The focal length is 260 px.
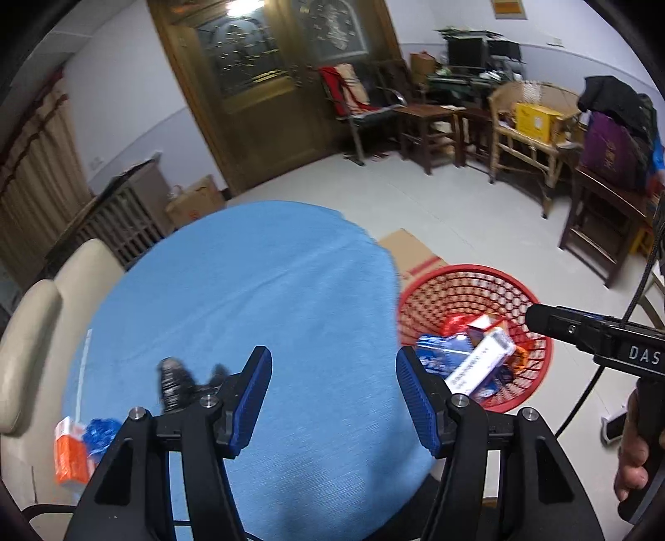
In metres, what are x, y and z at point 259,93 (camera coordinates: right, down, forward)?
(-0.700, -1.860, 1.879)

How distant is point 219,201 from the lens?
2.20 meters

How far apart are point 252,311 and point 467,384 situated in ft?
1.05

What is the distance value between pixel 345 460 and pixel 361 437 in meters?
0.03

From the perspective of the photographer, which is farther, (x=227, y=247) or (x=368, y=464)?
(x=227, y=247)

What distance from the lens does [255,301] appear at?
37.8 cm

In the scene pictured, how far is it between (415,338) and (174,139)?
2.67m

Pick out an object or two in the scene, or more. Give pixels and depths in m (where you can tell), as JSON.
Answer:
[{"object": "wooden double door", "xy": [266, 83], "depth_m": 1.836}, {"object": "lilac wall", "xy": [125, 104]}]

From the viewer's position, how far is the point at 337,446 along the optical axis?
21.3cm

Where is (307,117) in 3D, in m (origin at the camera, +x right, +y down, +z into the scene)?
(-0.247, -1.712, 2.192)

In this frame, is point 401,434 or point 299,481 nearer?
point 299,481

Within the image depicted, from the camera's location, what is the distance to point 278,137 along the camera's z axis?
2.26 meters

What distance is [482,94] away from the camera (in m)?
1.41

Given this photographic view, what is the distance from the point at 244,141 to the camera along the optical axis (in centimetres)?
216.8

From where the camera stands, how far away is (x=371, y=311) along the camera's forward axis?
31.0 centimetres

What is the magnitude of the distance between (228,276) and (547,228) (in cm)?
162.5

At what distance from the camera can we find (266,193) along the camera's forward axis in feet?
7.48

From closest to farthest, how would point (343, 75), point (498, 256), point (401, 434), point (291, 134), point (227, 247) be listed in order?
point (401, 434)
point (227, 247)
point (498, 256)
point (343, 75)
point (291, 134)
